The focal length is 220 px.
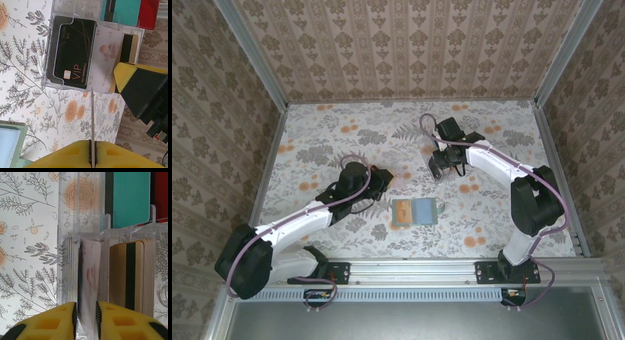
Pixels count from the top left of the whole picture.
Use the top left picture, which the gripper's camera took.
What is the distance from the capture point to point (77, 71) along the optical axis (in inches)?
11.29

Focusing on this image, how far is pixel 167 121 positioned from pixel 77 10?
0.702ft

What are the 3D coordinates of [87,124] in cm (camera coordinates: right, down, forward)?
(0.9, 8.5, 46.6)

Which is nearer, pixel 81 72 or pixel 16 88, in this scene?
pixel 16 88

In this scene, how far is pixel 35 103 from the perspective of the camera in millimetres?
293

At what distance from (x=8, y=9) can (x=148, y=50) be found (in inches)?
26.23

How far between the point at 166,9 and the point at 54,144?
2.196 feet

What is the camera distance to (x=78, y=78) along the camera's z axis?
0.944 ft

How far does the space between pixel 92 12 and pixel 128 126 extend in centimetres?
48.3

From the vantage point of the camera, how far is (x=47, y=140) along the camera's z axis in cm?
33.8

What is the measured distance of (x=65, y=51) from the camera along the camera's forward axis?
0.941ft

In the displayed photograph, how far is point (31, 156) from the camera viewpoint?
0.310 metres

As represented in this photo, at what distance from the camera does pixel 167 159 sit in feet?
2.214

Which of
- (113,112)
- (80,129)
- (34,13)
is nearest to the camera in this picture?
(34,13)

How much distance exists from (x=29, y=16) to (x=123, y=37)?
0.131 meters

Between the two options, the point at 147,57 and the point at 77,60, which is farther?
the point at 147,57

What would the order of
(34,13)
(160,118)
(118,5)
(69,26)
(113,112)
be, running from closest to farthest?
(160,118), (34,13), (69,26), (118,5), (113,112)

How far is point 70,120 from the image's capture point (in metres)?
0.391

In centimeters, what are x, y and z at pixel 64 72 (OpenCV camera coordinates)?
(-2.6, -1.6, 29.0)

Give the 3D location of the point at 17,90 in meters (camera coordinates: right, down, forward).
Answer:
(-0.078, 0.008, 0.256)

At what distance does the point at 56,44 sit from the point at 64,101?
0.348 ft

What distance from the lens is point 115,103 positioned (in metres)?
0.610

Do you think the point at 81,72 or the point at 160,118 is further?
the point at 81,72
